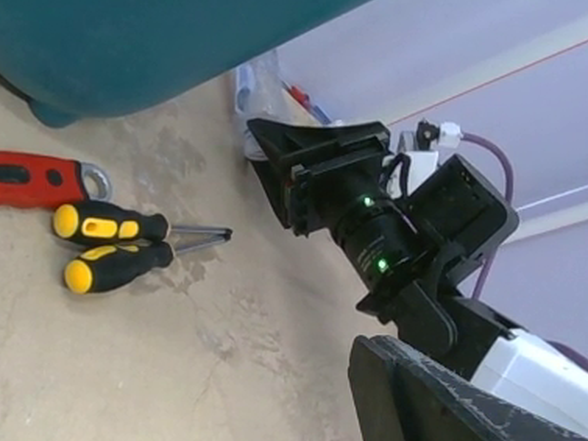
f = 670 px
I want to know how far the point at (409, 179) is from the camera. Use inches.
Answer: Approximately 24.2 in.
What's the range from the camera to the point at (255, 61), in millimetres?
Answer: Approximately 685 mm.
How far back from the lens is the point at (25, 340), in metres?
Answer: Approximately 0.379 m.
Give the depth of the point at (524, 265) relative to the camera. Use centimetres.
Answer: Approximately 100.3 cm.
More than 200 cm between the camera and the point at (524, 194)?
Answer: No.
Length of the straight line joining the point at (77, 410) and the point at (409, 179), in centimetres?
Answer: Approximately 35.4 cm.
